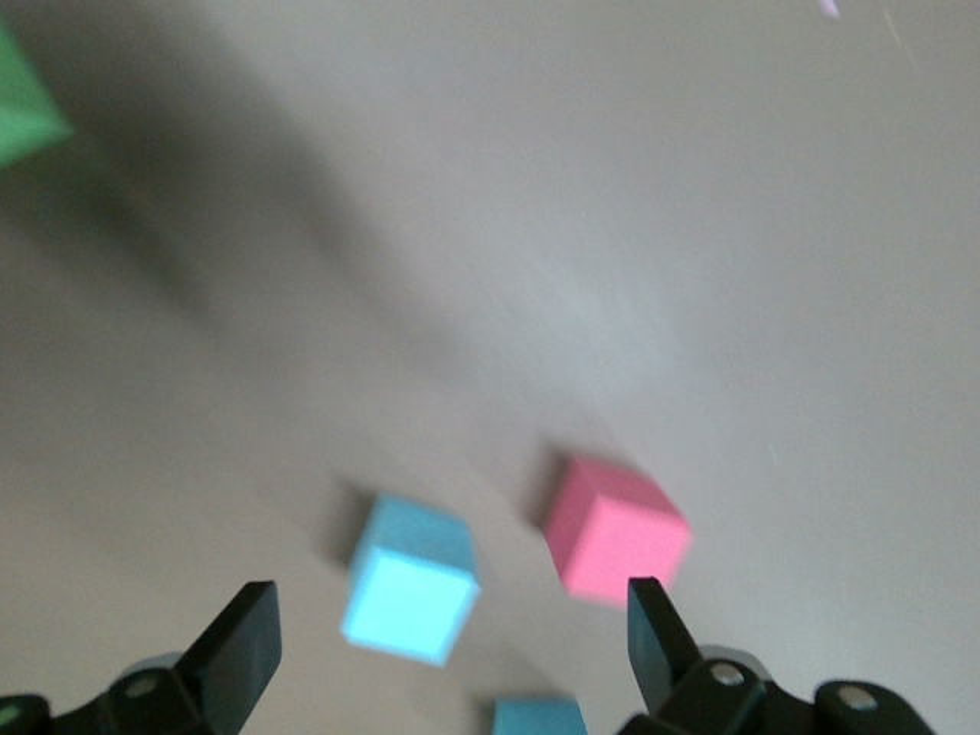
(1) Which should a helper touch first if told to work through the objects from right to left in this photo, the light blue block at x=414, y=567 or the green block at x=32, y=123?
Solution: the light blue block
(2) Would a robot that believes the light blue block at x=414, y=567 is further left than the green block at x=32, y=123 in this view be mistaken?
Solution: yes
